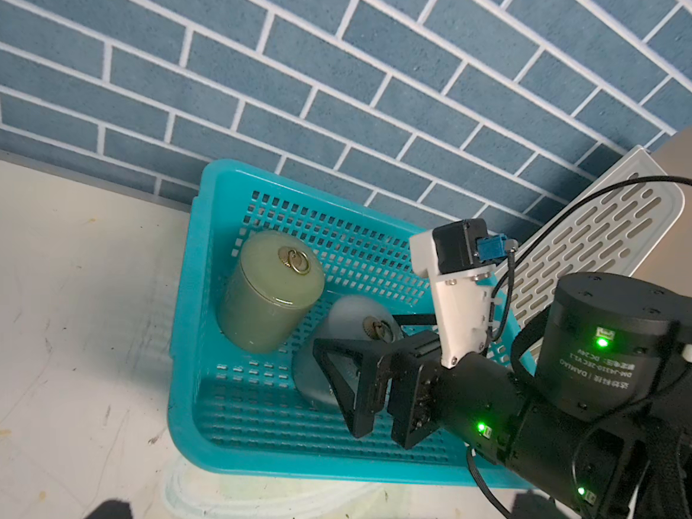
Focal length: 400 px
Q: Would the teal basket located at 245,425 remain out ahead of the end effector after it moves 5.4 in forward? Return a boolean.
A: True
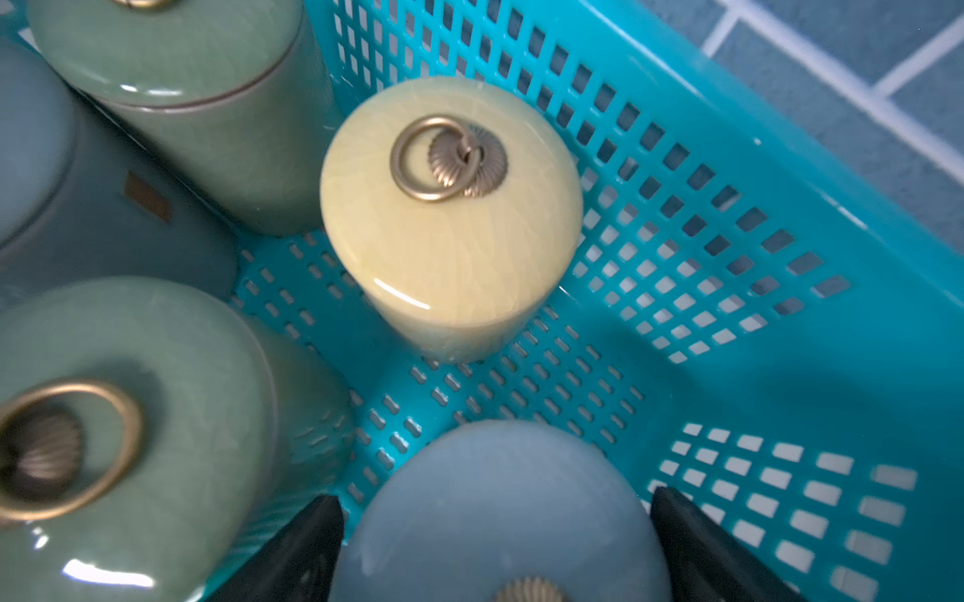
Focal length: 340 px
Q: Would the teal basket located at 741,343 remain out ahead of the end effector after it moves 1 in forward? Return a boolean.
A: True
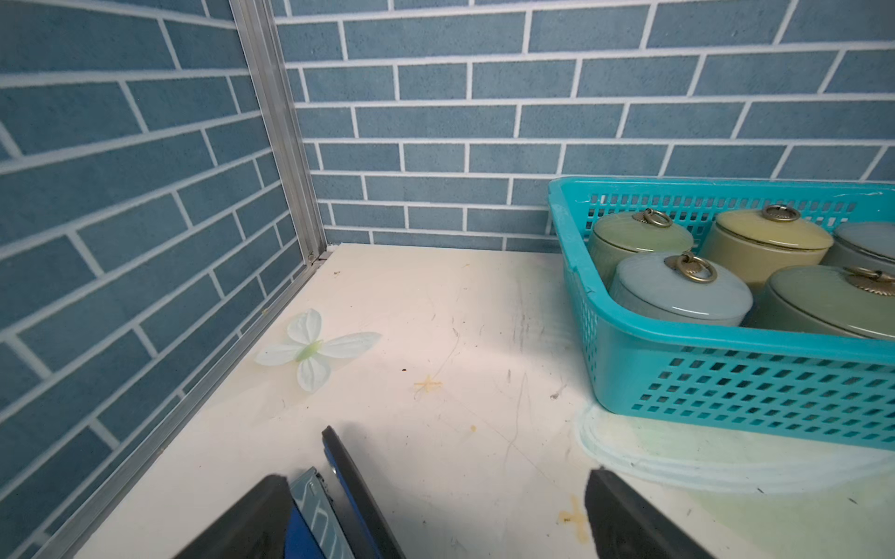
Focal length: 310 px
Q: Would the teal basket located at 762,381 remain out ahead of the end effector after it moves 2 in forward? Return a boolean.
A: True
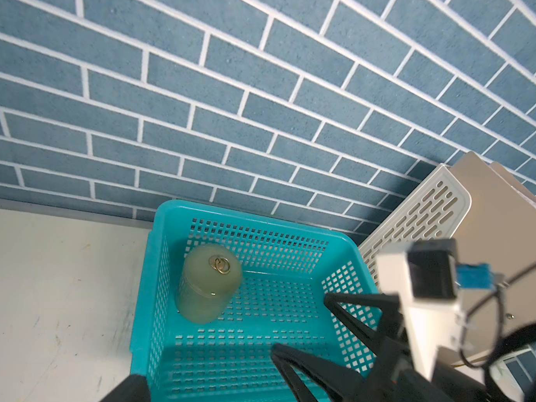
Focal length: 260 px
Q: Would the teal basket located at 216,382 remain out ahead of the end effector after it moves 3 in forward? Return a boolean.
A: True
